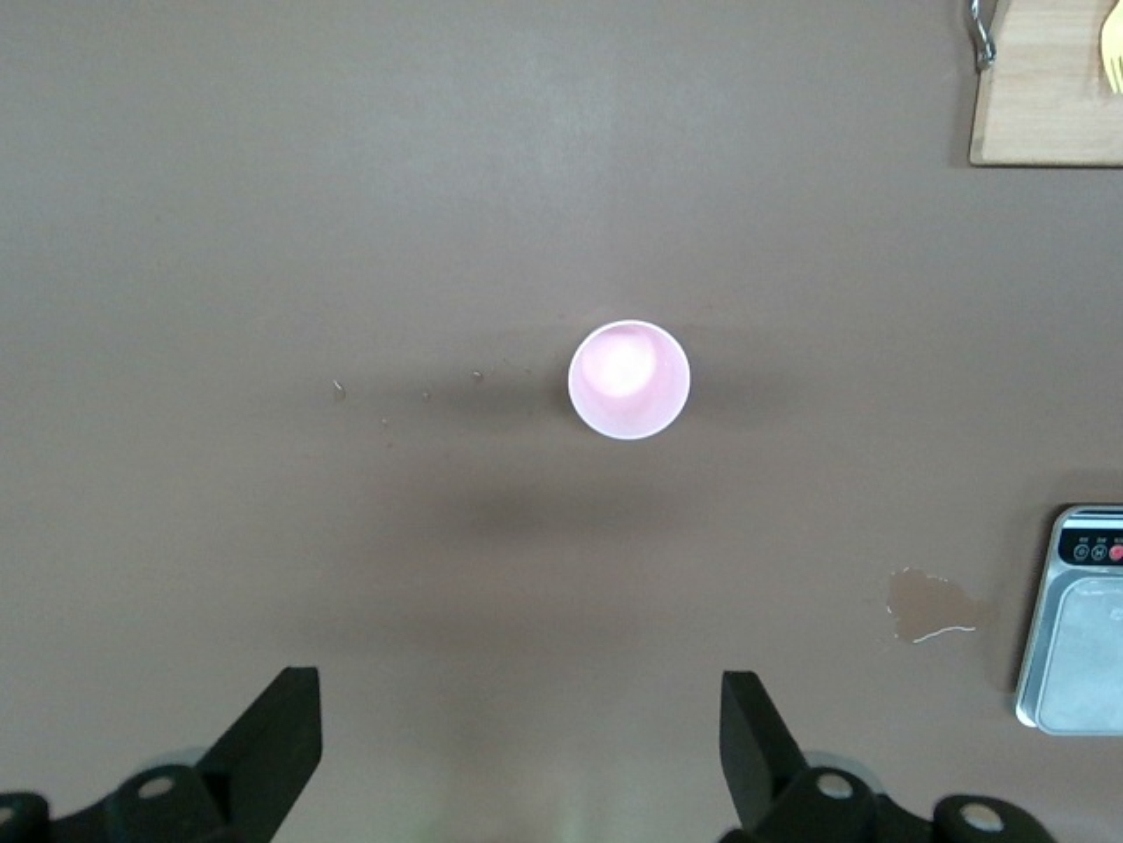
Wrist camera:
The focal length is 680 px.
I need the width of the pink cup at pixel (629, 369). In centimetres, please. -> 8.4 cm
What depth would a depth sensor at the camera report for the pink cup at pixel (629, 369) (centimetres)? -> 49.2 cm
